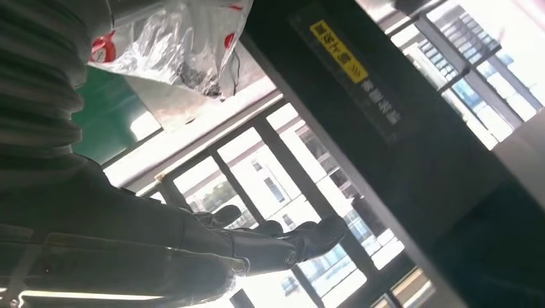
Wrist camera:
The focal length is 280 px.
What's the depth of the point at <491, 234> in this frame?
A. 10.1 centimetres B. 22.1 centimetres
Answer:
B.
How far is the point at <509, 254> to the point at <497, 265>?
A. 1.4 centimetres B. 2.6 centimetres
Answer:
A.
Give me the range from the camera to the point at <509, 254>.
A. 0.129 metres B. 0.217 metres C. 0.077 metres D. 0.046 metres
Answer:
B.
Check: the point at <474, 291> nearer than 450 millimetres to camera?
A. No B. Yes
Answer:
B.
